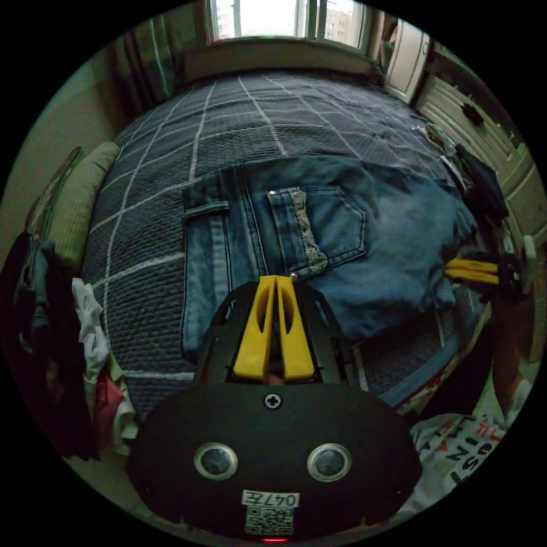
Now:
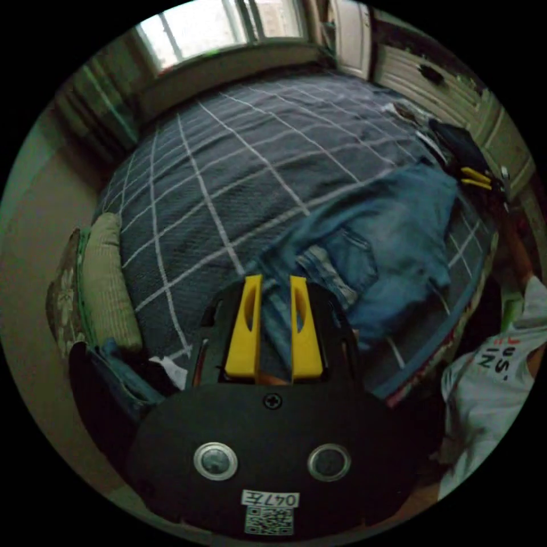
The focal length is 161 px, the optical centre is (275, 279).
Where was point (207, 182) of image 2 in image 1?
[204, 128]
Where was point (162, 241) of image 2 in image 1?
[139, 171]
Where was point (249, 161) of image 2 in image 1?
[253, 119]
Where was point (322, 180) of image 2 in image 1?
[321, 148]
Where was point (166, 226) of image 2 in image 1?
[150, 160]
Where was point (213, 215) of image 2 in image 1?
[193, 154]
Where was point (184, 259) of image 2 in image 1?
[147, 188]
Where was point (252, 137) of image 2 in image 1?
[268, 105]
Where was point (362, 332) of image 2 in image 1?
hidden
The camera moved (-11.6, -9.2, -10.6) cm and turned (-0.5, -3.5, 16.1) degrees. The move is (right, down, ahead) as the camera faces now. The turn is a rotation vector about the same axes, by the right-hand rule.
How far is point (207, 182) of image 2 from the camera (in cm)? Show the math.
Match in image 1: (204, 128)
Lens distortion: too large to triangulate
Depth by eye ~ 52.4 cm
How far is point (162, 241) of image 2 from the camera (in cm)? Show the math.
Match in image 1: (139, 171)
Lens distortion: too large to triangulate
Depth by eye ~ 48.0 cm
